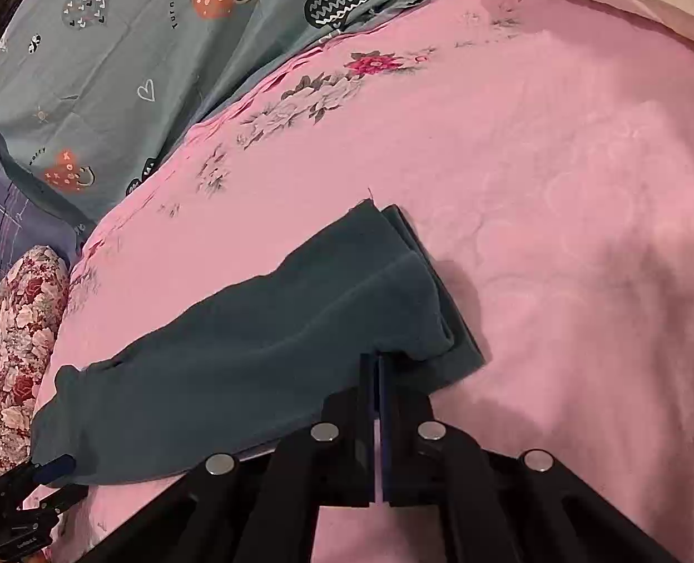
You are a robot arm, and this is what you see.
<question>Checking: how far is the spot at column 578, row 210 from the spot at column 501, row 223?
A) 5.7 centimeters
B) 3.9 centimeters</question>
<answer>B) 3.9 centimeters</answer>
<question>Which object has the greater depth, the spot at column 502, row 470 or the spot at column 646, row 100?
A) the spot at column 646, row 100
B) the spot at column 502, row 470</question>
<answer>A) the spot at column 646, row 100</answer>
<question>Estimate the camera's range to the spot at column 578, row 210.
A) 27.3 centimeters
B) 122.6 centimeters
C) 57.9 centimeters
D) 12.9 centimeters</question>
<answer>D) 12.9 centimeters</answer>
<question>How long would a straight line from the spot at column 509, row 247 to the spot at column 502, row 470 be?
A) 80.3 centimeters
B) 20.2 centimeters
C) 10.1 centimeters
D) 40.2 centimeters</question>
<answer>C) 10.1 centimeters</answer>
